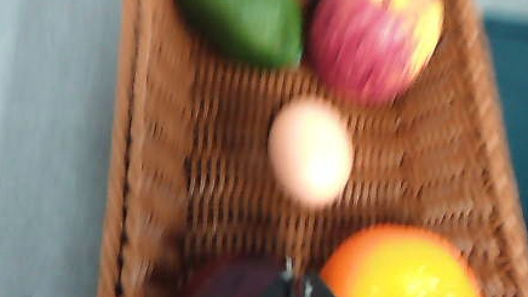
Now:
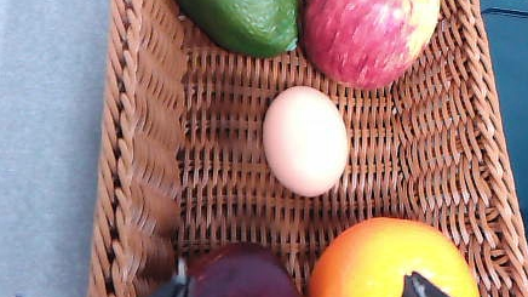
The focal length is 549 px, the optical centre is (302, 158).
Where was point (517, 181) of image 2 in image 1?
[521, 190]
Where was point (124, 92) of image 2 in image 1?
[133, 103]
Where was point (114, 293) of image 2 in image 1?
[123, 296]
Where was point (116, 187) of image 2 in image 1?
[126, 195]
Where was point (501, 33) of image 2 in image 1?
[503, 50]
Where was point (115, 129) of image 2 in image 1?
[125, 138]
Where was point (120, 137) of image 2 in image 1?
[130, 146]
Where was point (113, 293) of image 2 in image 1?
[122, 296]
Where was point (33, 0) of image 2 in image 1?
[46, 12]
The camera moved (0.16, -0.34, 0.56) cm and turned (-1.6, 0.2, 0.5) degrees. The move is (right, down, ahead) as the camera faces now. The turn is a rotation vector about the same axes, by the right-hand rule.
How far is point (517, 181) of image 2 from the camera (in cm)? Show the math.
Same point in image 1: (521, 190)
Lens distortion: small
With the camera's turn undone = (521, 190) rotated by (1.6, -0.2, -0.5) degrees = (519, 173)
Disparity in y = 173 − 181 = -8 px, too small to triangulate
Estimated depth ≈ 35.7 cm
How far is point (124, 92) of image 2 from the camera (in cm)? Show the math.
Same point in image 1: (133, 103)
Lens distortion: small
With the camera's turn undone = (133, 103) rotated by (1.6, -0.2, -0.5) degrees = (130, 89)
Disparity in x = 130 − 124 = 6 px, too small to triangulate
Estimated depth ≈ 24.2 cm
